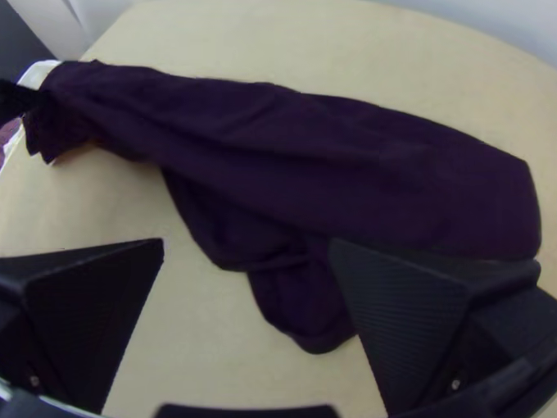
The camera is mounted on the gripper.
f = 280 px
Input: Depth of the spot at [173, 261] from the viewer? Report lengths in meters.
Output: 0.238 meters from the camera.
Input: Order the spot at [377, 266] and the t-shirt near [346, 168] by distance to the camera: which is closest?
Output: The spot at [377, 266], by the look of it.
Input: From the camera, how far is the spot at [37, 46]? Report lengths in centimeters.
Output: About 84.1 centimeters from the camera.
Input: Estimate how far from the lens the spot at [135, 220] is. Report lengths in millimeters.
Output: It's 261 millimeters away.
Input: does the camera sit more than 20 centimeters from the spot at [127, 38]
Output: Yep.
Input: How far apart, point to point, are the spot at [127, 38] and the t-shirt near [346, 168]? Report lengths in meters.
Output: 0.502 meters
